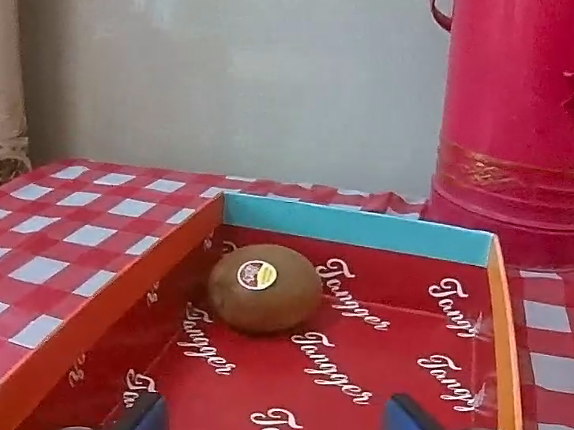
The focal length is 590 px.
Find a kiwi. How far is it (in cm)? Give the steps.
Position in the image: (262, 289)
Edge pixels: (208, 289), (321, 289)
Size in pixels = 321 - 208 = 113 px
True size: about 6.1 cm
Depth = focal length * true size / size in pixels = 590 * 6.1 / 113 = 31.8 cm
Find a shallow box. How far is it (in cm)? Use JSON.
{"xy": [271, 421], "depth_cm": 26.0}
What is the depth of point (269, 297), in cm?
30.2
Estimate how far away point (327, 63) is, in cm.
55.8
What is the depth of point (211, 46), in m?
0.58
